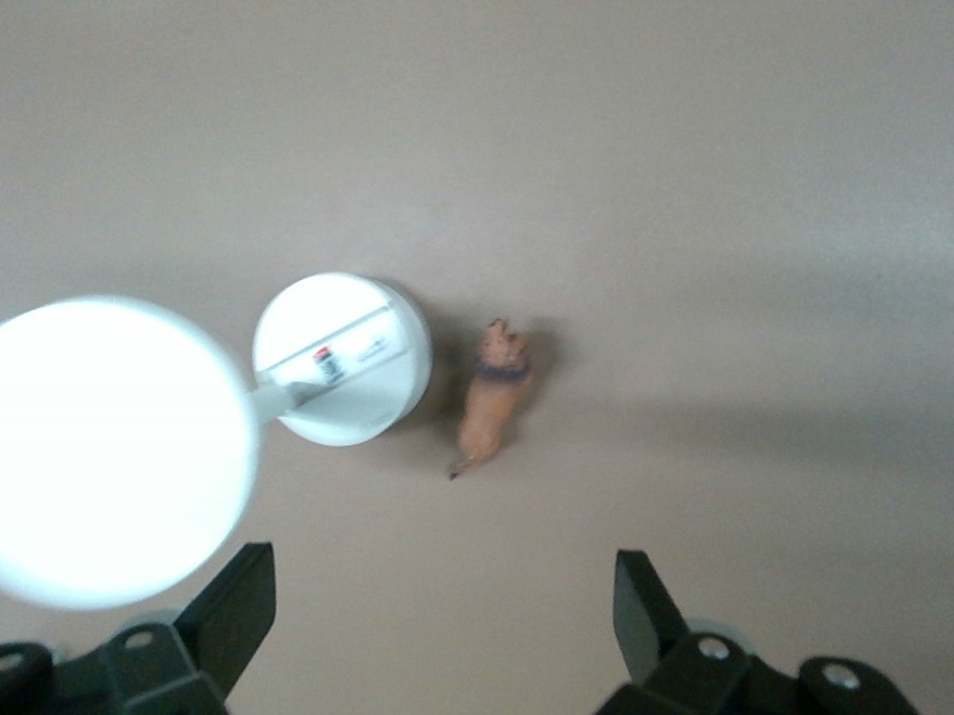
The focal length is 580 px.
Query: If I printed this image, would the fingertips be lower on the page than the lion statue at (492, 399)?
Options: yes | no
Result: yes
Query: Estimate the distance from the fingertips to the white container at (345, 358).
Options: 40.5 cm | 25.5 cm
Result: 25.5 cm
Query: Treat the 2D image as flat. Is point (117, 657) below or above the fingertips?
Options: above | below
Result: below
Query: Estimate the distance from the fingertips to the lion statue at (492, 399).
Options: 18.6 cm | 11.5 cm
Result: 18.6 cm
